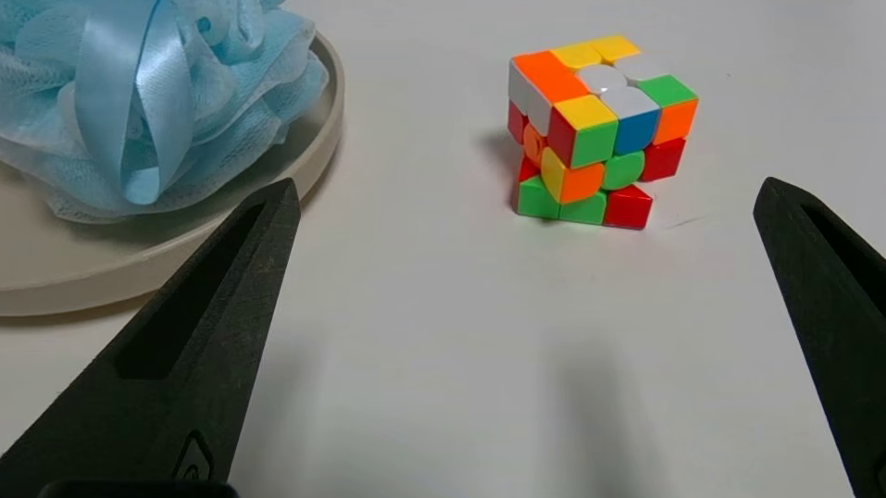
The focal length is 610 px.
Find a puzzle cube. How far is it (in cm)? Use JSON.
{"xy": [602, 106], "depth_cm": 23.2}
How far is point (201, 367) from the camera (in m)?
0.082
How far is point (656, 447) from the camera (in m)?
0.192
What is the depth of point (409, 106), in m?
0.332
